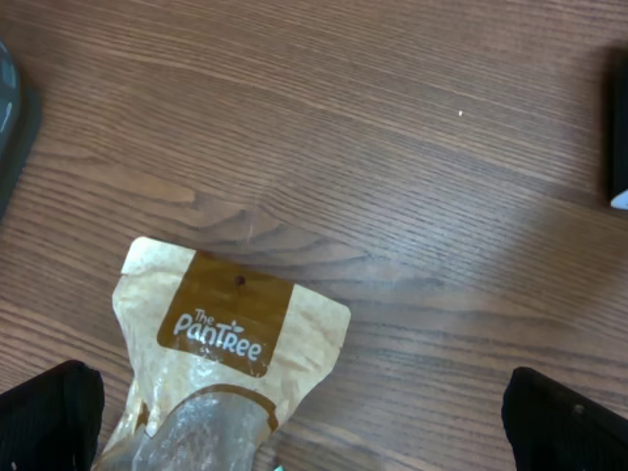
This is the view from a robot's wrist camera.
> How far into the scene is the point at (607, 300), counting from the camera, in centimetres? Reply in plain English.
From where the picture was taken, the point at (607, 300) is about 29.5 centimetres away.
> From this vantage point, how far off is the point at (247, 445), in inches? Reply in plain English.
The point at (247, 445) has a depth from the camera of 9.4 inches.
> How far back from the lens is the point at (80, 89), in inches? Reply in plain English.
Along the camera's viewing axis, the point at (80, 89) is 12.5 inches out.
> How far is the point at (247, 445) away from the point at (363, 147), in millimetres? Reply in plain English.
The 3D distance between the point at (247, 445) and the point at (363, 147) comes to 210 millimetres.
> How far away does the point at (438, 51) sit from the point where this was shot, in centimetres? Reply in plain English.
The depth of the point at (438, 51) is 31.9 centimetres.
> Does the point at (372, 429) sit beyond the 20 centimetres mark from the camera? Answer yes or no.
Yes.
